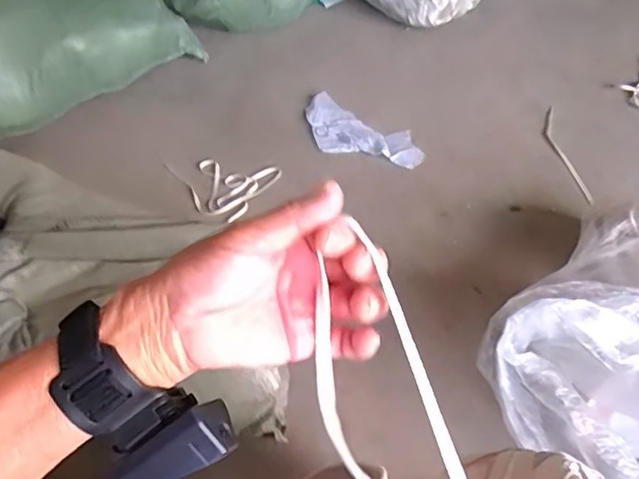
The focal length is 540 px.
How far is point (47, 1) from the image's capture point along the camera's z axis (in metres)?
1.24

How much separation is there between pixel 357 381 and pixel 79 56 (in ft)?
3.06

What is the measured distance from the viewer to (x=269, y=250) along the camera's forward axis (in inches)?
10.86

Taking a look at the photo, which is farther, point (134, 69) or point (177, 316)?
point (134, 69)

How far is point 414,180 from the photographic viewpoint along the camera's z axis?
1022 mm

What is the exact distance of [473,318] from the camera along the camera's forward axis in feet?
2.66

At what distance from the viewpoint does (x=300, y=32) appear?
137.8cm

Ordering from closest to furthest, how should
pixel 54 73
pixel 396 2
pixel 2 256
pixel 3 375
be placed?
1. pixel 3 375
2. pixel 2 256
3. pixel 54 73
4. pixel 396 2

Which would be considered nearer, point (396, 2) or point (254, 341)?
point (254, 341)

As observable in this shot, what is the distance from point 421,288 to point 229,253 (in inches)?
25.11

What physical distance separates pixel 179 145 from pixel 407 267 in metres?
0.70

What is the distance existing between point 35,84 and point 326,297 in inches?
44.91

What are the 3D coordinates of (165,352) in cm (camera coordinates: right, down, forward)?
(-7.7, 5.7, 27.8)

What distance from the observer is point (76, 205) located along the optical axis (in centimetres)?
83.0

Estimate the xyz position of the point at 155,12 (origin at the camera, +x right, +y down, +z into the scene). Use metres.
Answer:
(-0.387, -0.538, 1.318)

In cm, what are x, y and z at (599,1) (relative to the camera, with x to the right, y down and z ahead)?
(69.3, -59.1, 129.3)

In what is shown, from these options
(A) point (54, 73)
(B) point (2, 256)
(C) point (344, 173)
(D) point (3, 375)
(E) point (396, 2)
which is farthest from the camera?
(E) point (396, 2)

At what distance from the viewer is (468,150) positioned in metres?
1.03

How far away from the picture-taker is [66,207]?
0.83 meters

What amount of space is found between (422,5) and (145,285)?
1177mm

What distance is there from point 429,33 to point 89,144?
2.732ft

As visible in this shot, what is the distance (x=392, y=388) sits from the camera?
74.1 centimetres
